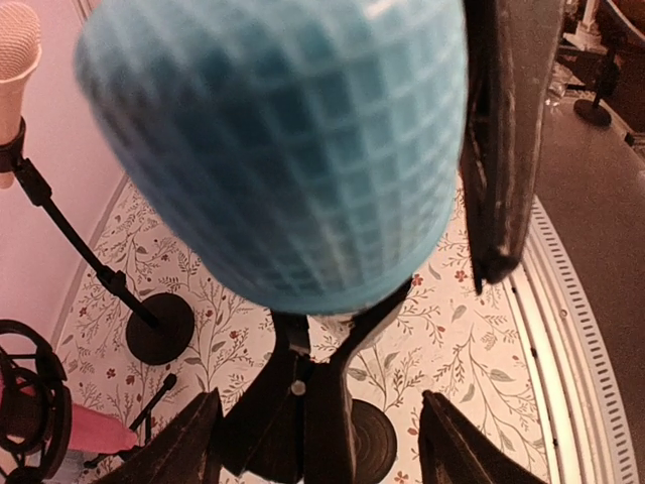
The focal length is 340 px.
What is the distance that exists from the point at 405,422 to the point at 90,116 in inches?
32.63

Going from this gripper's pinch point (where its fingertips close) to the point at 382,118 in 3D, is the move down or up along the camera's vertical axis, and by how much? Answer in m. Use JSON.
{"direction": "up", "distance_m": 0.069}

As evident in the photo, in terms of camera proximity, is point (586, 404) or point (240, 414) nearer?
point (240, 414)

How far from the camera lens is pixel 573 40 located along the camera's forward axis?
96.2cm

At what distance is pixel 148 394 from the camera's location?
0.389m

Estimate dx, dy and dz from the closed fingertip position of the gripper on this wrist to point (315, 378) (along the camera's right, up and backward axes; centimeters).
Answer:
(-0.1, 1.2, 0.3)

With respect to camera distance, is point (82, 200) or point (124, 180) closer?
point (82, 200)

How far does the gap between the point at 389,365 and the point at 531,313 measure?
20.5 centimetres

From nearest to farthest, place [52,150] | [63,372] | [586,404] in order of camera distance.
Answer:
[63,372]
[586,404]
[52,150]

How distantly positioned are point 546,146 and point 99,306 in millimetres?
906

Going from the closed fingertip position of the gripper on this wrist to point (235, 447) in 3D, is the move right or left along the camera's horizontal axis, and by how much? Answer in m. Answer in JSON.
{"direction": "left", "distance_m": 0.024}

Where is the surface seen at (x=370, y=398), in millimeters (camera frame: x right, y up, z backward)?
(58, -184, -361)

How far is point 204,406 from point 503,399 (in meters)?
0.377

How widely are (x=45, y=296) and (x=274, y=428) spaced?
0.622 m

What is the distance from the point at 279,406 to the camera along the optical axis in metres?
0.085

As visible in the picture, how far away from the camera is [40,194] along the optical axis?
0.244 metres

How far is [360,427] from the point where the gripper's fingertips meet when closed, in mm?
287

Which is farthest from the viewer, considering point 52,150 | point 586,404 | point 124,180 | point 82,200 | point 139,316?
point 124,180

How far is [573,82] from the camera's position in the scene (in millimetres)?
779

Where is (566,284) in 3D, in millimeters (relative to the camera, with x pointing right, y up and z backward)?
(354, -68, -402)

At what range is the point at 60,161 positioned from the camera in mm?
539

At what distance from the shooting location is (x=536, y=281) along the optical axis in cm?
41.5

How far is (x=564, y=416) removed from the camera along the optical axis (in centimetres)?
29.6

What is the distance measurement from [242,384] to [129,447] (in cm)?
18.0

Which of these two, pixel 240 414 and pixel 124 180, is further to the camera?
pixel 124 180

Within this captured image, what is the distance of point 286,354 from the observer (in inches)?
3.64

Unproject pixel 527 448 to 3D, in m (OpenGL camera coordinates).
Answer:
(0.233, -0.235, -0.286)
